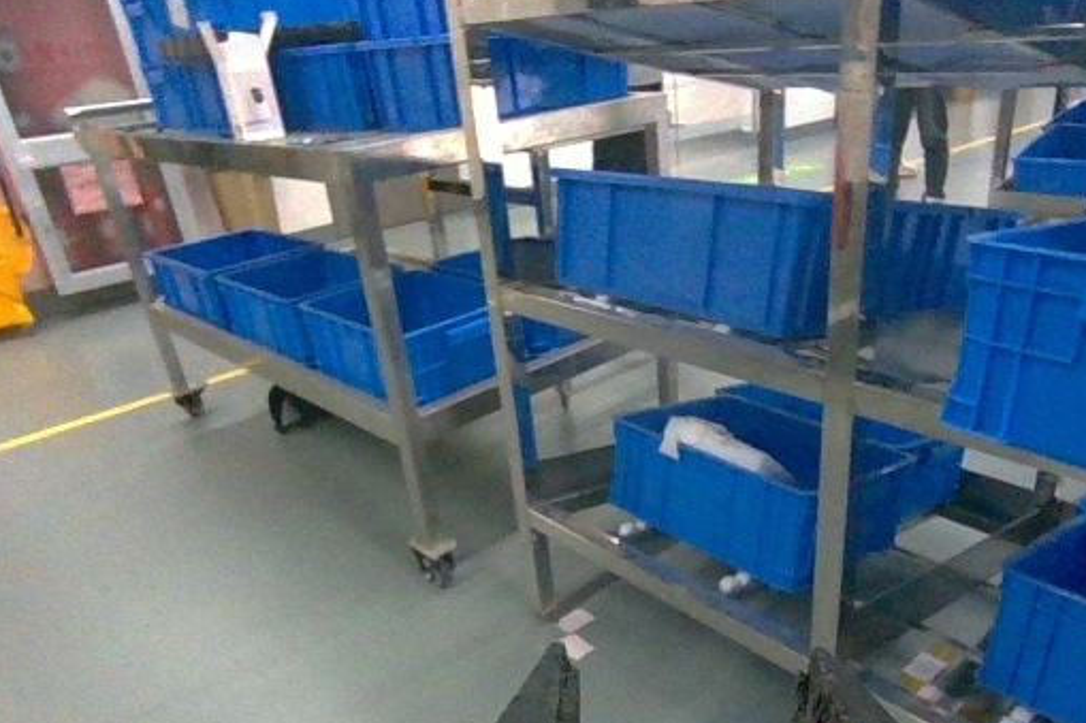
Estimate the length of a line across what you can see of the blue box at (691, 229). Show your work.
Real span ≈ 17.1 cm
Opposite edges: (683, 314), (696, 182)
Span in the image = sqrt((696 - 683)^2 + (314 - 182)^2) = 133 px
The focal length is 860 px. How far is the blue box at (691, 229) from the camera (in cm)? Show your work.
Depth = focal length * real span / span in the image = 860 * 17.1 / 133 = 110.6 cm
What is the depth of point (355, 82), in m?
1.793
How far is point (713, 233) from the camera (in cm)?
109.7
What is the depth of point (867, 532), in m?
1.405
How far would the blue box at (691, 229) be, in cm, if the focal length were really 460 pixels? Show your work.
Depth = focal length * real span / span in the image = 460 * 17.1 / 133 = 59.1 cm
